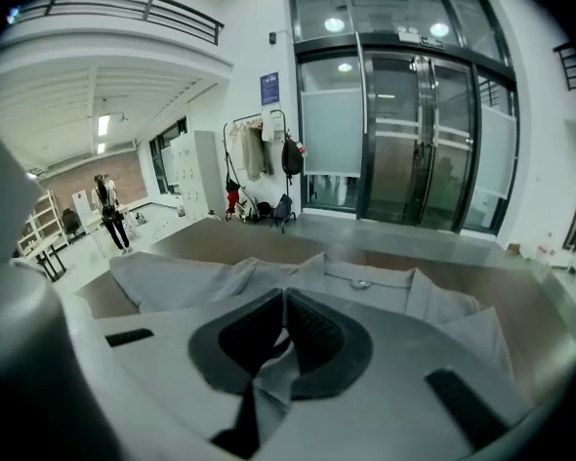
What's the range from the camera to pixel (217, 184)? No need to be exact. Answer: 2.5 meters.
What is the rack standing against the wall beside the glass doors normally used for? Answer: It is normally used for hanging clothes and bags.
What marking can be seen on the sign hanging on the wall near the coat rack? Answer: The dark blue or purple sign has pale markings on it.
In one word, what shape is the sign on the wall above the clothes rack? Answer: Rectangular
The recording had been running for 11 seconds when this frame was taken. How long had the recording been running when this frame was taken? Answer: It had been running for 11 seconds.
